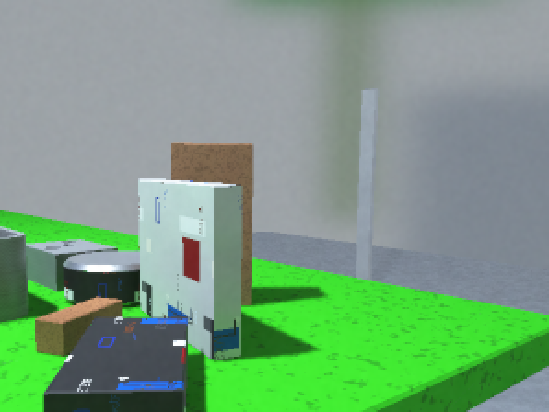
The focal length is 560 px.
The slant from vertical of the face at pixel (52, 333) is 0 degrees.
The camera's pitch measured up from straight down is 86 degrees.
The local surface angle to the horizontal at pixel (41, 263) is 90 degrees.
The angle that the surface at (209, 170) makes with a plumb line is 0 degrees.
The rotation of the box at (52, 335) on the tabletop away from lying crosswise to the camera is 72 degrees.
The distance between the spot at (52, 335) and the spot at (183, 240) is 10 centimetres.
